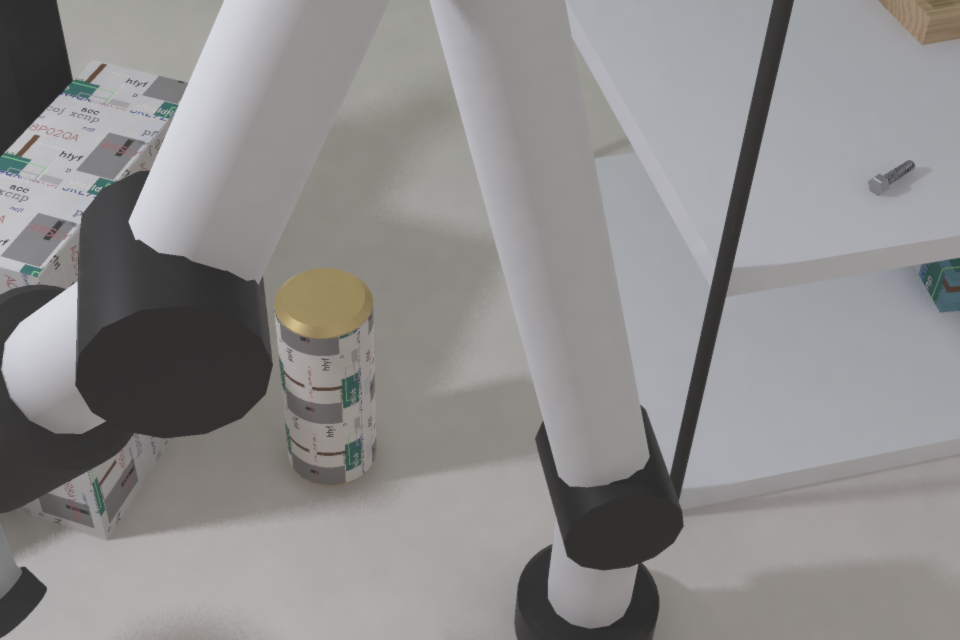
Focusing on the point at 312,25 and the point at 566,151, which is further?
the point at 566,151

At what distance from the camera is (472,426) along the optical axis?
85.6cm

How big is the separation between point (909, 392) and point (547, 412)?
357 millimetres

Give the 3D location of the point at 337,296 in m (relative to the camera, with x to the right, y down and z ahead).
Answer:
(-0.077, -0.013, 0.741)

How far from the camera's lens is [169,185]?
40.7 centimetres

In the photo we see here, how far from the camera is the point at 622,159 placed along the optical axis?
1.023 metres

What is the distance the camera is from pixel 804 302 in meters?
0.922

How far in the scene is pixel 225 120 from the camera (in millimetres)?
399

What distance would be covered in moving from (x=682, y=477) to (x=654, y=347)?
124 mm

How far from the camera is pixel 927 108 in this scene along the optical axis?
2.567 ft

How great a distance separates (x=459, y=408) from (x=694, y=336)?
161 mm

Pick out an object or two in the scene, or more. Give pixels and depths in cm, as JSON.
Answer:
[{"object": "bolt", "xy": [890, 177], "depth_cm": 72.6}]

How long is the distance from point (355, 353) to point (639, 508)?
0.630ft

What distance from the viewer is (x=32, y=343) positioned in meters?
0.451

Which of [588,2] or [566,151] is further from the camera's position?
[588,2]

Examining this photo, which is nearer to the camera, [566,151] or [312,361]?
[566,151]

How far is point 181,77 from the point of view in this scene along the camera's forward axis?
43.37 inches

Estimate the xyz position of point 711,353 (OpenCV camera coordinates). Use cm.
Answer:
(12.0, 1.7, 71.4)
